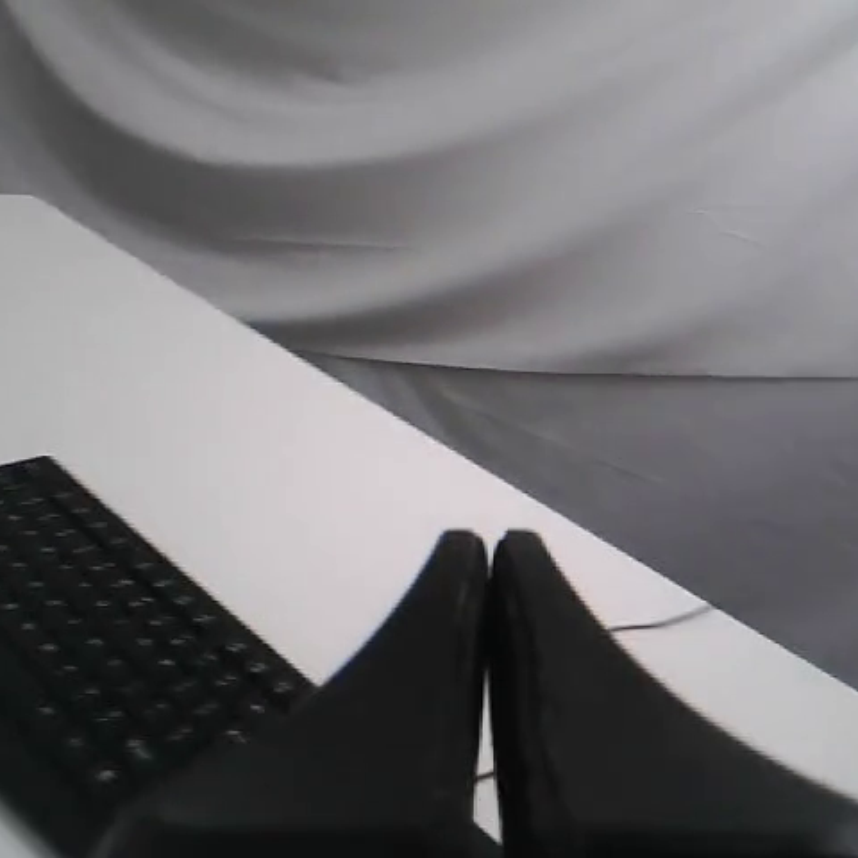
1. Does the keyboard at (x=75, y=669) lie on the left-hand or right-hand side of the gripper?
left
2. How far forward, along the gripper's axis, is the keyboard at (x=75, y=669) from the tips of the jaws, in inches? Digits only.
10.5
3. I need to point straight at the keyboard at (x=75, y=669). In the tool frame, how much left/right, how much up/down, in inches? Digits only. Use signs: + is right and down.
[-7.8, 8.2]
